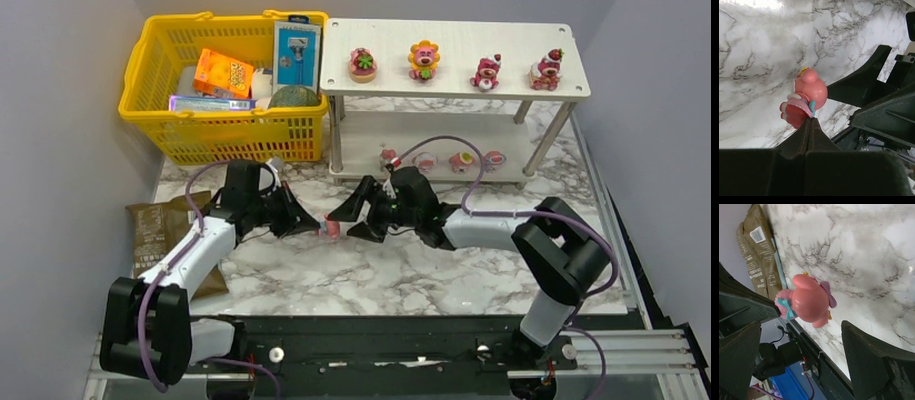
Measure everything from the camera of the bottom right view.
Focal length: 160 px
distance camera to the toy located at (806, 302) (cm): 15.1
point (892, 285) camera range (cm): 15.6
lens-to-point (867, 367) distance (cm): 8.6
